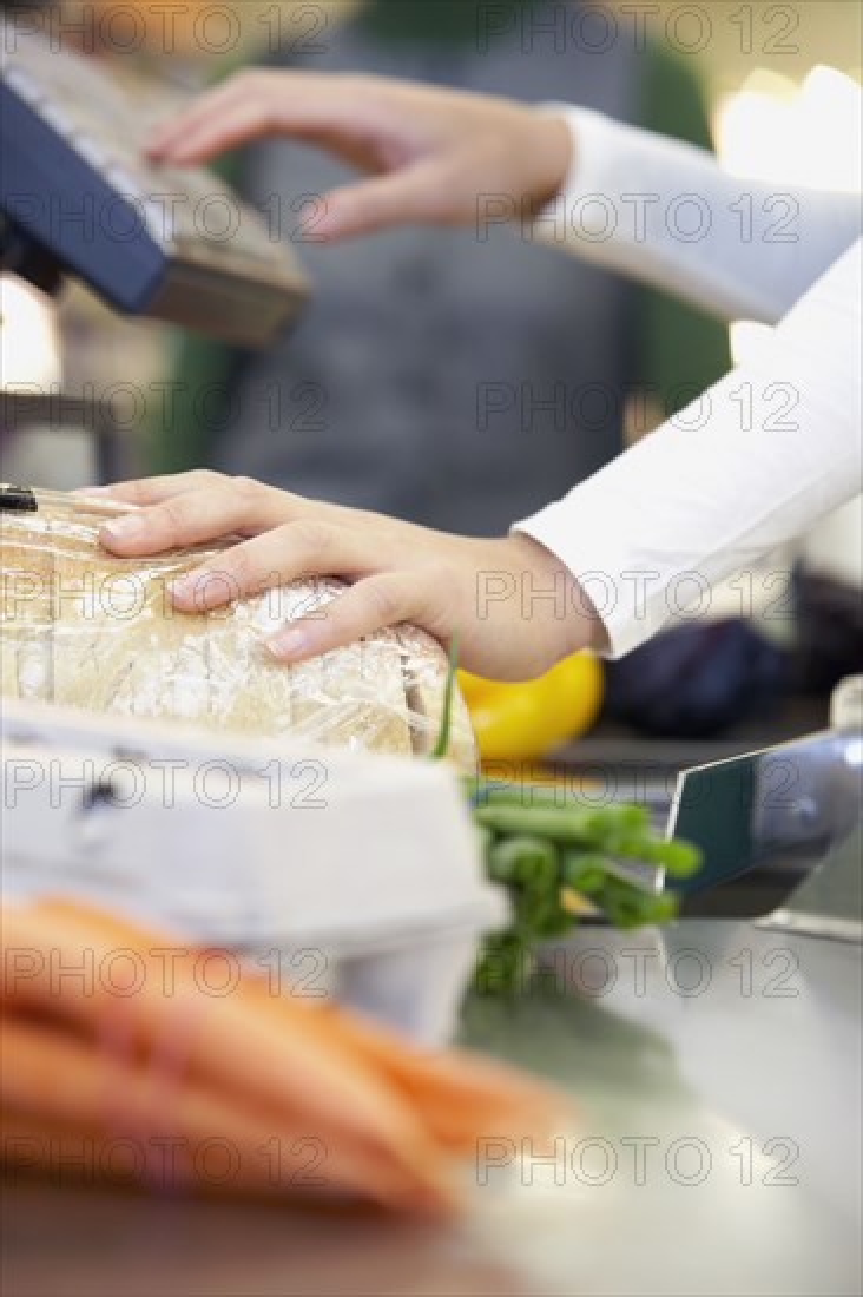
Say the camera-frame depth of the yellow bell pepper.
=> I'd say 1.21 m.
